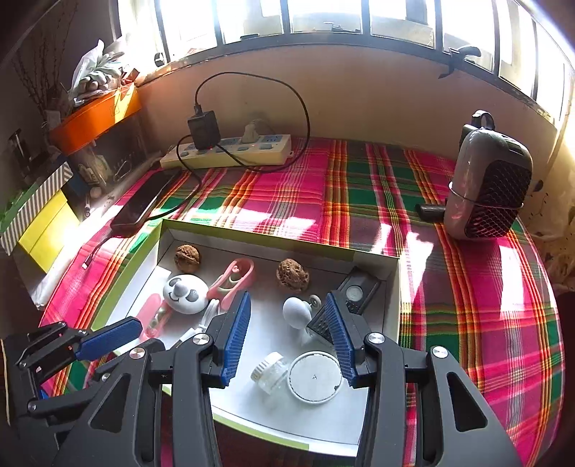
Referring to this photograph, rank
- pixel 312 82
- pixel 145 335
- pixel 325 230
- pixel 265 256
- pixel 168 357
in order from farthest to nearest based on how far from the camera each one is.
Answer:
pixel 312 82 → pixel 325 230 → pixel 265 256 → pixel 145 335 → pixel 168 357

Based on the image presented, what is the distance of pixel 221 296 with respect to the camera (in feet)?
0.582

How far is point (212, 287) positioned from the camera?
0.178 meters

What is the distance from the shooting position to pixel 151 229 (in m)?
0.266

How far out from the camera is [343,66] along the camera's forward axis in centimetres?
29.1

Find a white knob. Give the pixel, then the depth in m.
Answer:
(296, 312), 0.152 m

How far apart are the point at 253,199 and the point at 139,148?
413 mm

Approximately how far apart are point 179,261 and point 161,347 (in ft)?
0.319

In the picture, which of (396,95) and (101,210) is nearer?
(396,95)

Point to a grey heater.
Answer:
[489,194]

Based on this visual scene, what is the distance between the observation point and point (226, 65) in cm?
32.5

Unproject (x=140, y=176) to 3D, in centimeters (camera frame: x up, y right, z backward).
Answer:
(14.4, -33.2, -40.5)

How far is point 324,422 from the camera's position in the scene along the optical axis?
0.372 feet

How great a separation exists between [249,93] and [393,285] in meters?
0.420

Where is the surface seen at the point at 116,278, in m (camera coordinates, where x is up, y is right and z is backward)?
(-0.047, -0.213, -0.214)

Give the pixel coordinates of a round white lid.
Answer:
[315, 376]

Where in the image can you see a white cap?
(270, 371)

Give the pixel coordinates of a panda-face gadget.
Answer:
(185, 294)

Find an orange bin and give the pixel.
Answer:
(97, 118)

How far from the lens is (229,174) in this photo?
337 millimetres

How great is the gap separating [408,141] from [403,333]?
1.234 feet

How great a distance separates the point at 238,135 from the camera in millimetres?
440

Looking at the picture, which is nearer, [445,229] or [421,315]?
[421,315]
